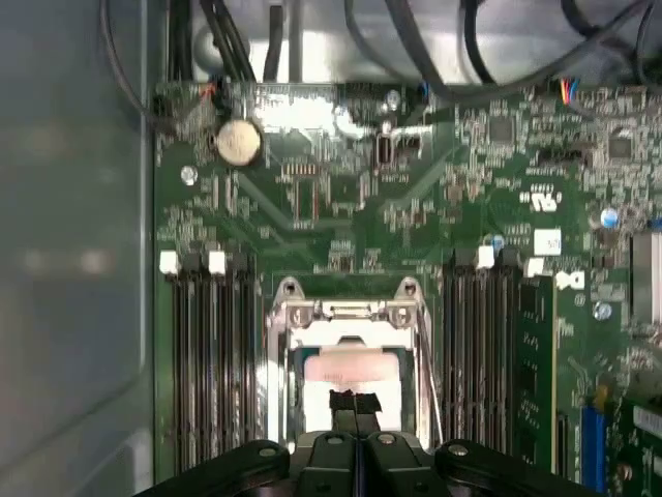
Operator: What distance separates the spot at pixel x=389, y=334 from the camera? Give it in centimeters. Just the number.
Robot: 18.7
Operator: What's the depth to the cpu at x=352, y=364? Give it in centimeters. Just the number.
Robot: 18.5
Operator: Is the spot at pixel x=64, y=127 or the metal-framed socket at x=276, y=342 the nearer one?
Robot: spot at pixel x=64, y=127
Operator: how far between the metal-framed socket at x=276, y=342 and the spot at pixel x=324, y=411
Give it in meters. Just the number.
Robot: 0.038
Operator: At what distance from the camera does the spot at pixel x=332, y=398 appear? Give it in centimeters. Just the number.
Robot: 16.5
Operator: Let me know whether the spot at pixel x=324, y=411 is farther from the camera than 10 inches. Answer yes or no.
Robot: No
